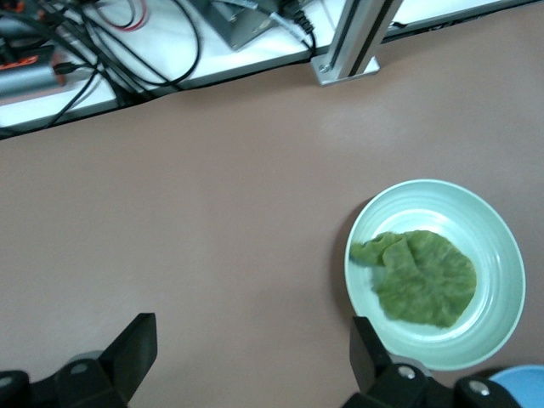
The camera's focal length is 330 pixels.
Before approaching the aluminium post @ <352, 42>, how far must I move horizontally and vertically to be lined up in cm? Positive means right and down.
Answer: (9.3, -22.1)
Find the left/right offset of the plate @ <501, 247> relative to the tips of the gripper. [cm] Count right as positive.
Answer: 26.4
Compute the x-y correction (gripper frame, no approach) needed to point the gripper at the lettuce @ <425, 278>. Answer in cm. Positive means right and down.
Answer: (17.3, 3.1)
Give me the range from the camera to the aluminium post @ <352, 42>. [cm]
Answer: 35.0
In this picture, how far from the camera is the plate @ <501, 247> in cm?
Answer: 36.7
